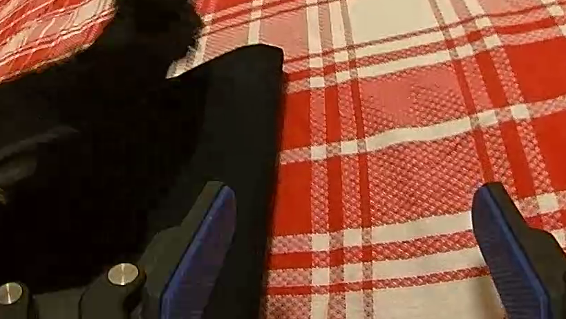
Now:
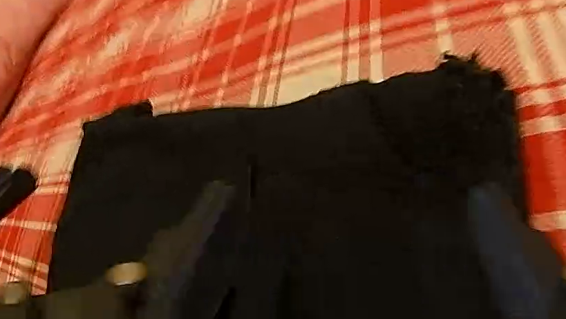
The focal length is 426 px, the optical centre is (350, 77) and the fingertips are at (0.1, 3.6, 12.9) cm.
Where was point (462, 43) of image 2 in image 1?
[266, 26]
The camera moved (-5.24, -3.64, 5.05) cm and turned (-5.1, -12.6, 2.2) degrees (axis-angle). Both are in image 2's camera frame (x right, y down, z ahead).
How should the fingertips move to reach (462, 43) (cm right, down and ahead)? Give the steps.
In image 1: (266, 26)
Lens distortion: small
Without the rotation = (266, 26) rotated by (5.1, 12.6, -2.2) degrees = (358, -10)
Parallax in x = 358 - 462 = -104 px
Pixels from centre = 358 - 350 = 8 px
Depth = (focal length * move right - pixels from centre * move ahead) / parallax = (426 * (-5.24) - 8 * 5.05) / (-104) = (-2232.24 - 40.4) / (-104) = -2272.64 / (-104) = 21.9 cm
Right of the camera ≈ 5.9 cm
Down from the camera ≈ -1.7 cm
Offset = (right, down, depth) - fingertips = (5.9, -1.7, 21.9) - (0.1, 3.6, 12.9) = (5.8, -5.3, 9.0) cm
Between the fingers? no
